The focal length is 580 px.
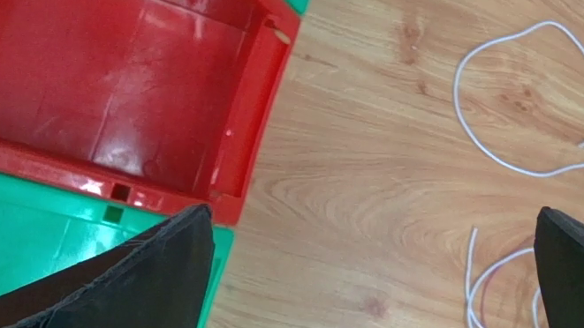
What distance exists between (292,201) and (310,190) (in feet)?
0.043

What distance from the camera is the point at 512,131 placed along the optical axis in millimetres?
373

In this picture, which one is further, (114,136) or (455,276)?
(455,276)

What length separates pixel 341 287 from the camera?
35.1cm

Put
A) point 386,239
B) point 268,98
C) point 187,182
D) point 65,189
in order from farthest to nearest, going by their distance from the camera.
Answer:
1. point 386,239
2. point 187,182
3. point 268,98
4. point 65,189

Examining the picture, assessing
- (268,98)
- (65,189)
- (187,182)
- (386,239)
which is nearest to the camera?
(65,189)

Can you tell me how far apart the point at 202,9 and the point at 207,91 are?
1.80 inches

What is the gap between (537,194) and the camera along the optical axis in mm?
375

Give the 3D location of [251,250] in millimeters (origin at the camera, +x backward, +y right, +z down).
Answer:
(-342, -22, 50)

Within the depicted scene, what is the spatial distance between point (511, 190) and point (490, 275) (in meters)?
0.058

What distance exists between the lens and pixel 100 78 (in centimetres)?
32.9

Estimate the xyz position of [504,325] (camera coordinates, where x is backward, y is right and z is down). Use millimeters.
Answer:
(-369, 142, 109)

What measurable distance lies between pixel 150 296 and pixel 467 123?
0.971ft

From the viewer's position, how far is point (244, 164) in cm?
30.7

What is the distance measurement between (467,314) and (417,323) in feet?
0.112

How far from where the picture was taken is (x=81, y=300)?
3.54 inches

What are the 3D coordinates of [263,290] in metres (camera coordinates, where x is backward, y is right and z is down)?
(-0.343, -0.015, 0.074)

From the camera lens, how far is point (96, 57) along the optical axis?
32.9 cm

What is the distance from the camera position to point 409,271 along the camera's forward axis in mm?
358

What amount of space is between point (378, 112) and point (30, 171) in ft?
0.642

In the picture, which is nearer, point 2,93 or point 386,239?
point 2,93

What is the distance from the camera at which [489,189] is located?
0.369 meters

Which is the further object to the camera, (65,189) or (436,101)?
(436,101)
